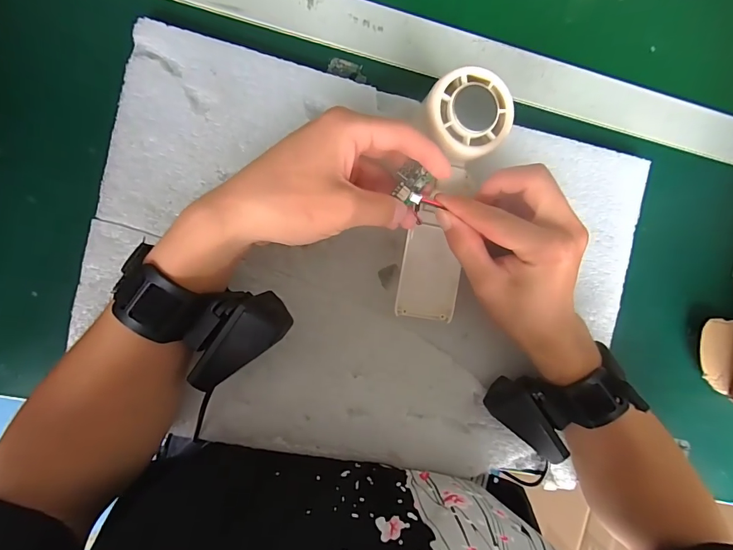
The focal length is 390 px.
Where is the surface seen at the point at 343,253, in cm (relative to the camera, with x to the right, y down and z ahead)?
(-1.7, -1.6, 29.5)

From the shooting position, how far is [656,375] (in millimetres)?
350

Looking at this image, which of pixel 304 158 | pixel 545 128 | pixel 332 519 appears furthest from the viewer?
pixel 545 128

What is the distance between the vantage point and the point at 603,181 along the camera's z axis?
1.045 ft

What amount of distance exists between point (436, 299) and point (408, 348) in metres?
0.049

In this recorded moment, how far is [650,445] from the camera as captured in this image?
277 millimetres

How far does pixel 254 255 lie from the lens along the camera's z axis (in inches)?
11.00

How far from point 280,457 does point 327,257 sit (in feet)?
0.497

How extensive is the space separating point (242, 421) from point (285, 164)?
7.63 inches

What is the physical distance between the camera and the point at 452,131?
24.9 centimetres

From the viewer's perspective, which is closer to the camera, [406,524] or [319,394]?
[406,524]

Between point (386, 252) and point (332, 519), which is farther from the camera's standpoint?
point (386, 252)

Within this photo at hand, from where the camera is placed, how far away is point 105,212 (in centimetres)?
27.0

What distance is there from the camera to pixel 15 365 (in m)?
0.282

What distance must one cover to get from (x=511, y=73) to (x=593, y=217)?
0.441 ft

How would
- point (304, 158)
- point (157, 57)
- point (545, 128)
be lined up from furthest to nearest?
point (545, 128) → point (157, 57) → point (304, 158)

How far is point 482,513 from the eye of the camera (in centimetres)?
23.4

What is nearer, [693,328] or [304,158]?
[304,158]

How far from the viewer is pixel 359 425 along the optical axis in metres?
0.291

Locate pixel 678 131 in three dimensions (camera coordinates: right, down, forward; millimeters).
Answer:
(273, -125, 343)

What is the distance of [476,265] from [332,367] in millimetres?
129

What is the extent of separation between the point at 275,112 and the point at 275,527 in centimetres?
26.3

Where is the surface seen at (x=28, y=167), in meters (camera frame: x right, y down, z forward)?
(-0.235, -0.074, 0.272)
